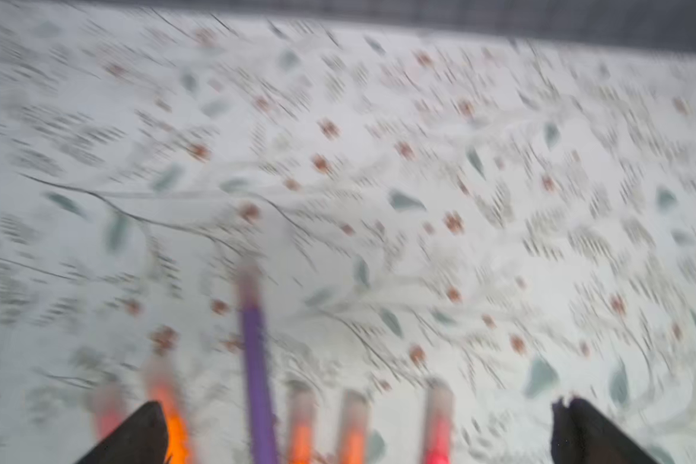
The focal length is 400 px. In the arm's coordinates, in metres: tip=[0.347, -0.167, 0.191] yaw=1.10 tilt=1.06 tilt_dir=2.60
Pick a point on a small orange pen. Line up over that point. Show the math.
Small orange pen: at (356, 413)
Spot straight below the gripper: (326, 456)
Gap right in the picture ≈ 0.019 m
Gap up in the picture ≈ 0.022 m
Picture right, in the arm's axes = (cos(yaw), sin(yaw)) = (cos(1.10), sin(1.10)) = (0.454, 0.891)
Picture up, in the arm's axes = (-sin(yaw), cos(yaw)) = (-0.891, 0.454)
Move = gap right × picture right + gap up × picture up = 0.019 × (0.454, 0.891) + 0.022 × (-0.891, 0.454) = (-0.011, 0.027) m
Target = tip + move = (0.347, -0.167) + (-0.011, 0.027) = (0.336, -0.140) m
Distance to move = √((-0.011)² + 0.027²) = 0.029 m
Already lined up (within 0.02 m)? 0.029 ≥ 0.02, so no
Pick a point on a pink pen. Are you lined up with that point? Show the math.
Pink pen: at (439, 420)
Spot straight below the gripper: (326, 456)
Gap right in the picture ≈ 0.074 m
Gap up in the picture ≈ 0.018 m
Picture right, in the arm's axes = (cos(yaw), sin(yaw)) = (cos(1.10), sin(1.10)) = (0.454, 0.891)
Picture up, in the arm's axes = (-sin(yaw), cos(yaw)) = (-0.891, 0.454)
Move = gap right × picture right + gap up × picture up = 0.074 × (0.454, 0.891) + 0.018 × (-0.891, 0.454) = (0.018, 0.074) m
Target = tip + move = (0.347, -0.167) + (0.018, 0.074) = (0.365, -0.093) m
Distance to move = √(0.018² + 0.074²) = 0.076 m
Lined up (within 0.02 m)? 0.076 ≥ 0.02, so no
